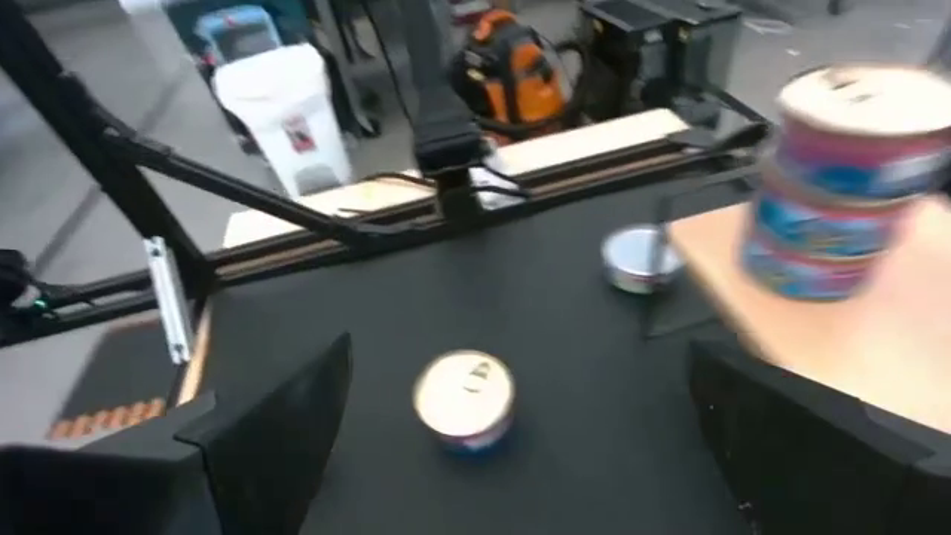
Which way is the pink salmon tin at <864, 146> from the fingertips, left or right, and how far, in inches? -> 7.2 in right, approximately.
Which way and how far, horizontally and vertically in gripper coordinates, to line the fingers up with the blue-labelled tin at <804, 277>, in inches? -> Move the gripper 7.7 in right and 2.1 in down.
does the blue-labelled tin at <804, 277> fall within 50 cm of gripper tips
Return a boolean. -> True
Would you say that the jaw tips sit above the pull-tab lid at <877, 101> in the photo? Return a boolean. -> False.
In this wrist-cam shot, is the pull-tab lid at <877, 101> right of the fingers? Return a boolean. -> True
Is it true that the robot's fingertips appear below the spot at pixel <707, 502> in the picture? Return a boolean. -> False.
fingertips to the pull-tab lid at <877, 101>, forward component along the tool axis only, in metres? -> 0.164 m ahead.
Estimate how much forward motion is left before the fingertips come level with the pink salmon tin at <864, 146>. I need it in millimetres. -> That'd be 150 mm.
